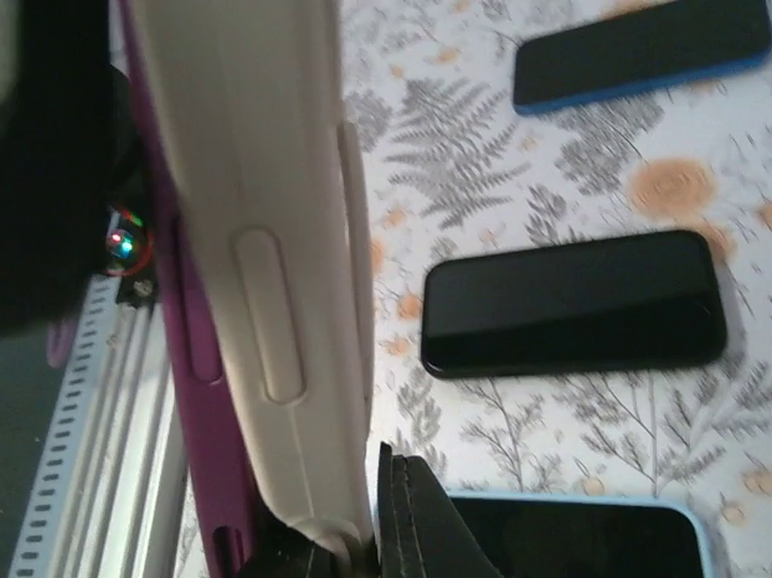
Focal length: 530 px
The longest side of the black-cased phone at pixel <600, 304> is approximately 15.0 cm.
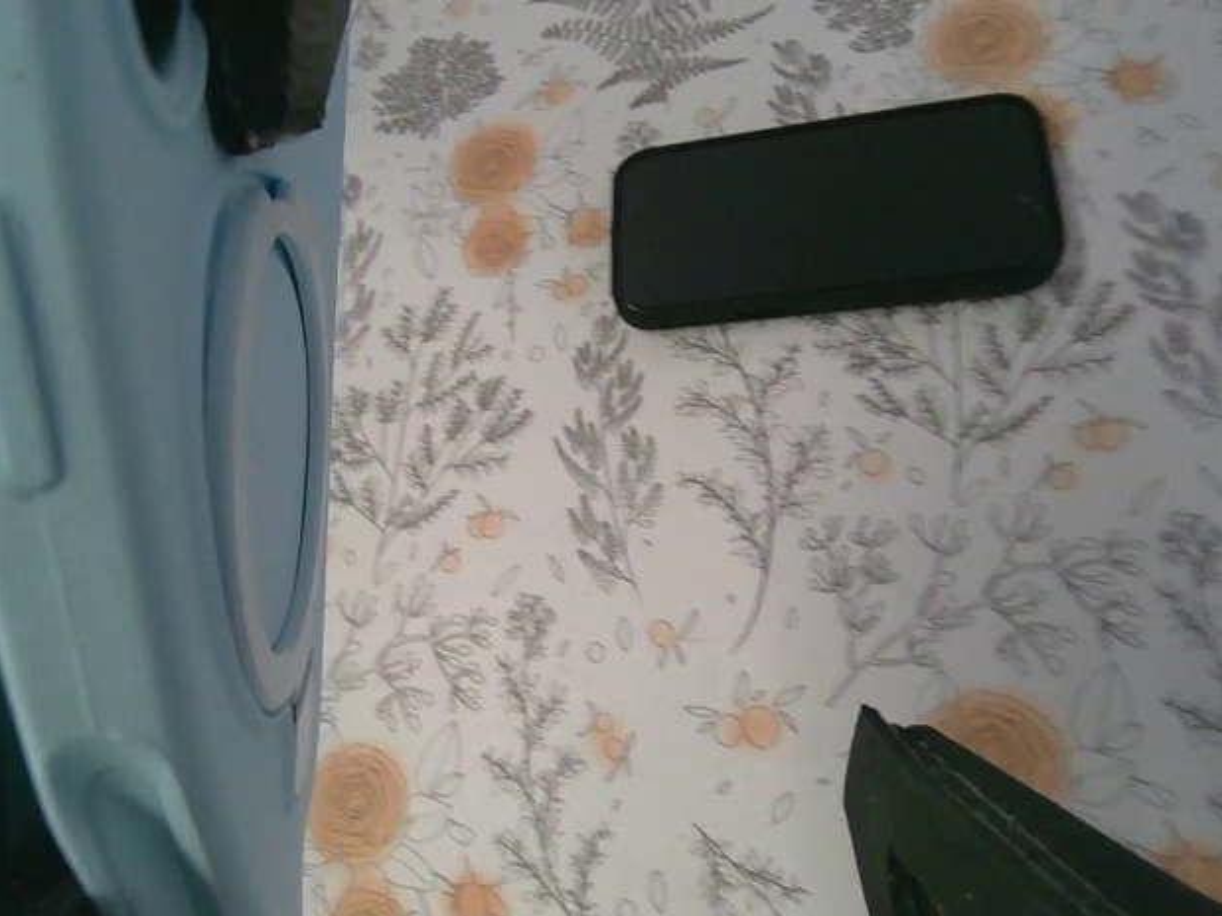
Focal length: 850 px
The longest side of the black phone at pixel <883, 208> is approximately 15.0 cm.
